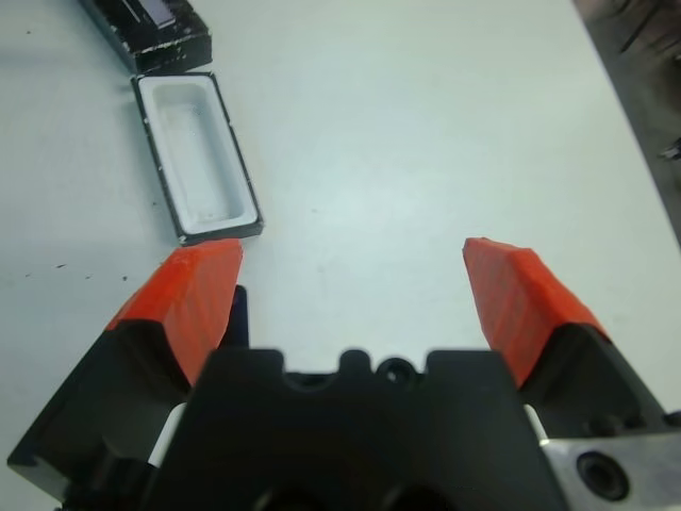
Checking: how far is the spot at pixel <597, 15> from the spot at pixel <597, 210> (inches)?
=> 103.9 inches
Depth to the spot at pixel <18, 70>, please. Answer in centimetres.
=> 17.2 centimetres
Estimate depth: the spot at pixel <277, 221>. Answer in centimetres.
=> 21.4 centimetres
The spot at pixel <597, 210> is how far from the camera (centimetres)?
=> 36.0 centimetres
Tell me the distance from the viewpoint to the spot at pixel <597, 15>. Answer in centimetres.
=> 198.1 centimetres
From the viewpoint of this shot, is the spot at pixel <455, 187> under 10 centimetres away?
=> no
